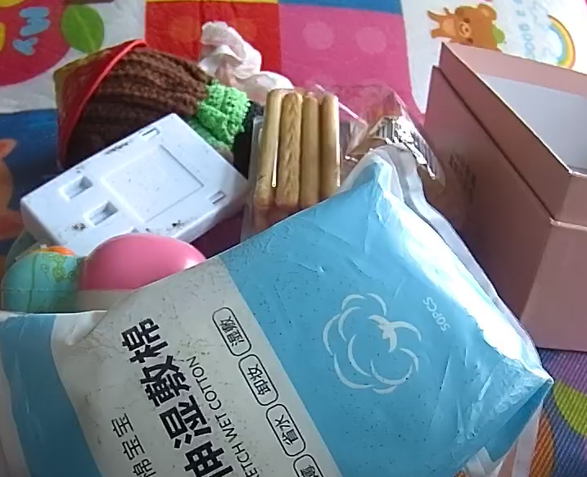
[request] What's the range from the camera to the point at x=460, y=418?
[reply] 10.8 centimeters
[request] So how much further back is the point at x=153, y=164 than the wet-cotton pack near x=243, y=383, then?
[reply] 13.0 centimeters
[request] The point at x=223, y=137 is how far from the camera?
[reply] 27.2 centimeters
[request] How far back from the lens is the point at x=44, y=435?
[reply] 9.8 centimeters
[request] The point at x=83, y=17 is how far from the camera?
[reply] 42.2 centimeters
